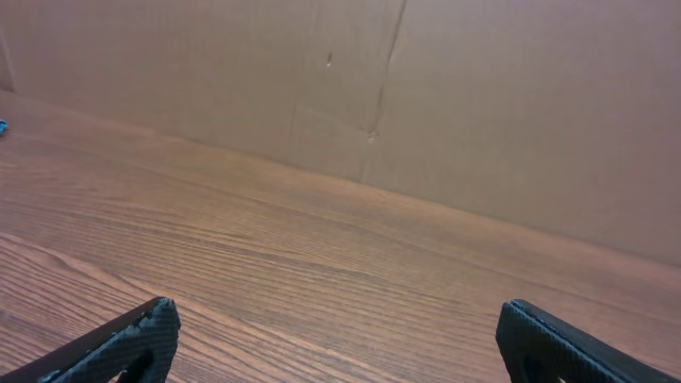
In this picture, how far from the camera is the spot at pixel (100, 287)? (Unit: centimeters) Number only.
32.7
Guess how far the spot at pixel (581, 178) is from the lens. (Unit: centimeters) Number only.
55.5
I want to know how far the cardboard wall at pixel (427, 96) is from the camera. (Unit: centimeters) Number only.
57.2
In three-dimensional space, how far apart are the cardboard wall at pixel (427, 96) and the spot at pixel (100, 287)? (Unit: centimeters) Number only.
51.3
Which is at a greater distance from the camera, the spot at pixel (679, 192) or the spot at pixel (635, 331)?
spot at pixel (679, 192)
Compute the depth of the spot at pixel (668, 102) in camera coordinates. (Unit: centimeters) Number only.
49.1
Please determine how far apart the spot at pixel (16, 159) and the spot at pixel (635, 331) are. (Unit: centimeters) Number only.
86.8
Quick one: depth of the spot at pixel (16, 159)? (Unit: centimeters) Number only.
52.0
